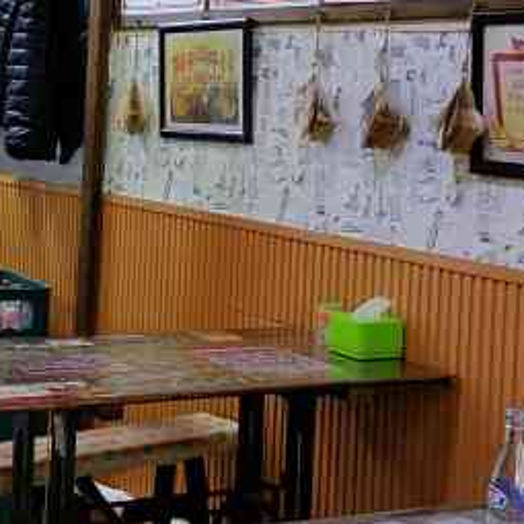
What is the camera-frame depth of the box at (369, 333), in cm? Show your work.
Edge pixels: (323, 335), (405, 340)
Actual size across the view ≈ 17.0 cm
Size in the image = sqrt((405 - 323)^2 + (340 - 335)^2) = 82 px
Focal length ≈ 1440 px
Distance from the camera = focal length * actual size / size in the image = 1440 * 17.0 / 82 = 298.5 cm
